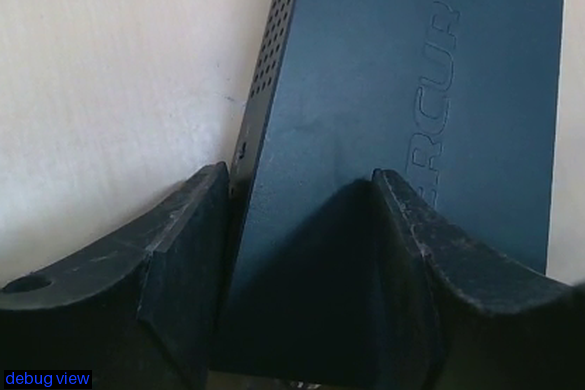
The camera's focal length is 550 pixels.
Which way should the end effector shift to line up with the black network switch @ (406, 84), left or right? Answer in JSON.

{"result": "right"}

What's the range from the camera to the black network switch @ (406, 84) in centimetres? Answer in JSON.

{"result_cm": 15.9}

